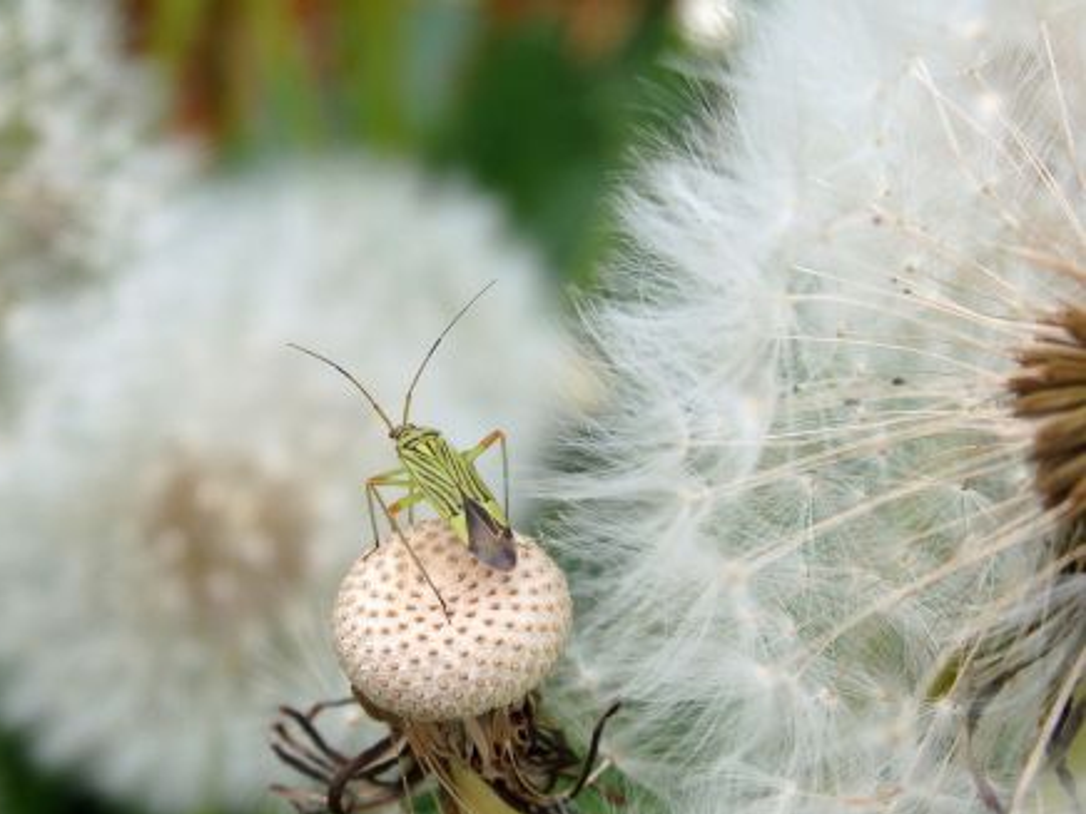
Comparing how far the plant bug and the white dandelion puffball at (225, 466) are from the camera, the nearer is the plant bug.
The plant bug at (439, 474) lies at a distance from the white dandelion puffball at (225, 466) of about three inches.
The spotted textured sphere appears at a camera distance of five inches.
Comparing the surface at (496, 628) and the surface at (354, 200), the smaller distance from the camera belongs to the surface at (496, 628).
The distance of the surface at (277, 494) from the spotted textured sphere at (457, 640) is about three inches.
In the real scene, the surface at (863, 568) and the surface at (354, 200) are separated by four inches, point to point.
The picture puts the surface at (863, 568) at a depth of six inches.
